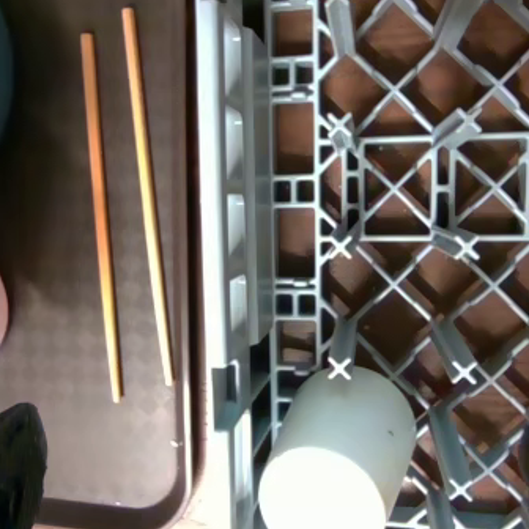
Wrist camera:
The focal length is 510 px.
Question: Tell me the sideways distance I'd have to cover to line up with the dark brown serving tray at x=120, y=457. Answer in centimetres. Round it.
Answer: 11 centimetres left.

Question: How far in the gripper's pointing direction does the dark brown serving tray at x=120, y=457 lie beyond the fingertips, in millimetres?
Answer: 192 millimetres.

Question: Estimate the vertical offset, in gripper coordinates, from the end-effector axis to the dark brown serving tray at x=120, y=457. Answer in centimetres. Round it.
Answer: 20 centimetres down.

